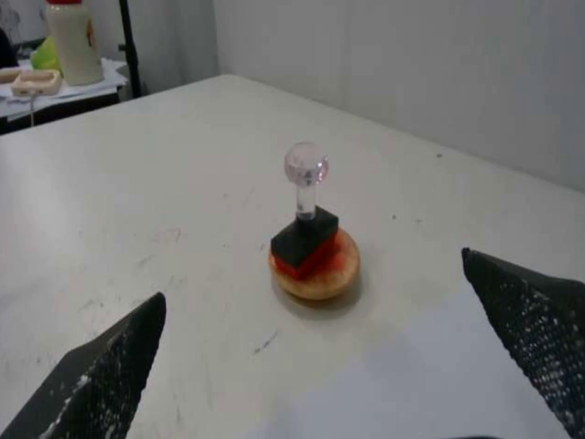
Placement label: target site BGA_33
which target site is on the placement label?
BGA_33
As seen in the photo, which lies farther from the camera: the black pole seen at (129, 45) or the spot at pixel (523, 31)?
black pole seen at (129, 45)
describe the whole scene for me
A wrist or gripper camera looks across a mostly empty white table with a small stacked item near the middle, topped by a clear ball-ended pin. Dark textured gripper fingers come in from the left and right edges. In the upper left background there is a cluttered surface with a pale bottle, and a plain light wall runs behind the table.
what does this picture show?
A small stack with a round tan base, a red layer, a black block and a clear ball-topped pin sits on a white table, with dark gripper fingers at the frame edges.
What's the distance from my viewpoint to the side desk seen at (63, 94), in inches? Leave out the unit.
28.0
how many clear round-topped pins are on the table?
Just one
